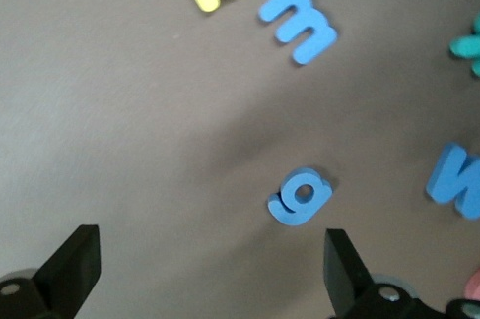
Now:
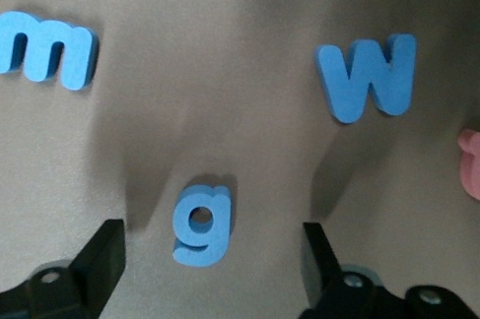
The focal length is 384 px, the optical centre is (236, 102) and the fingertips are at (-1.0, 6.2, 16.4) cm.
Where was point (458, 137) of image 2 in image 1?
out of view
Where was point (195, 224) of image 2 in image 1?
[297, 195]
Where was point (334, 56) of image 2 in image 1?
[460, 154]
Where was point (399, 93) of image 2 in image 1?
[478, 206]
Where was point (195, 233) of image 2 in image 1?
[294, 200]
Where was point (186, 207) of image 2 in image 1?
[301, 180]
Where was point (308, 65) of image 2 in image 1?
[435, 146]
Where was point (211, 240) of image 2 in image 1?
[299, 211]
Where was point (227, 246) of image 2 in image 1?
[308, 220]
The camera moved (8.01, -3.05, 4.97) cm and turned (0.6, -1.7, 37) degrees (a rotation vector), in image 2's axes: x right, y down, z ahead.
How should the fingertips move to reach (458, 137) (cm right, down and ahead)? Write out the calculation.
In image 1: out of view, so can't triangulate
Depth ≈ 16.2 cm
Right of the camera = (x − centre x) × depth / focal length = (458 − 236) × 16.2 / 384 = 9.4 cm
Down from the camera = (y − centre y) × depth / focal length = (137 − 102) × 16.2 / 384 = 1.5 cm
Offset = (right, down, depth) − fingertips = (9.4, 1.5, 16.2) − (-1.0, 6.2, 16.4) = (10.4, -4.7, -0.2) cm
Would the fingertips close on that exact spot? no
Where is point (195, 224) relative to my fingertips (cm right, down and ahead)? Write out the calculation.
In image 1: (297, 195)
Lens distortion: small
Corrected for the turn = (297, 195) rotated by (-0.6, 1.7, -37) degrees = (354, 140)
Disparity in x = 354 − 195 = 159 px
Pixels from centre = 354 − 236 = 118 px
Depth = (focal length × move right − pixels from centre × move ahead) / disparity = (384 × 8.01 − 118 × 4.97) / 159 = (3075.84 − 586.46) / 159 = 2489.38 / 159 = 15.7 cm
Right of the camera = (x − centre x) × depth / focal length = (195 − 236) × 15.7 / 384 = -1.7 cm
Down from the camera = (y − centre y) × depth / focal length = (224 − 102) × 15.7 / 384 = 5.0 cm
Offset = (right, down, depth) − fingertips = (-1.7, 5.0, 15.7) − (-1.0, 6.2, 16.4) = (-0.7, -1.2, -0.7) cm
Would the fingertips close on that exact spot? maybe
